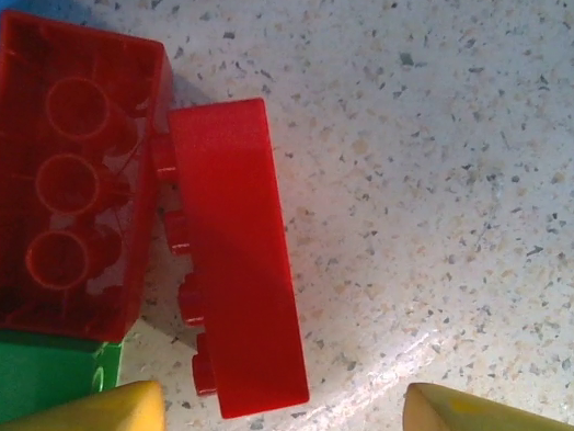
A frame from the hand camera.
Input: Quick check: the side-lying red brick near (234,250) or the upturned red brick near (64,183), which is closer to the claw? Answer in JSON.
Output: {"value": "side-lying red brick"}
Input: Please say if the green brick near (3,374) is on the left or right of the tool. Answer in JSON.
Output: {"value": "left"}
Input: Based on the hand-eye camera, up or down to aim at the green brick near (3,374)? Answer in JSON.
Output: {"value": "up"}
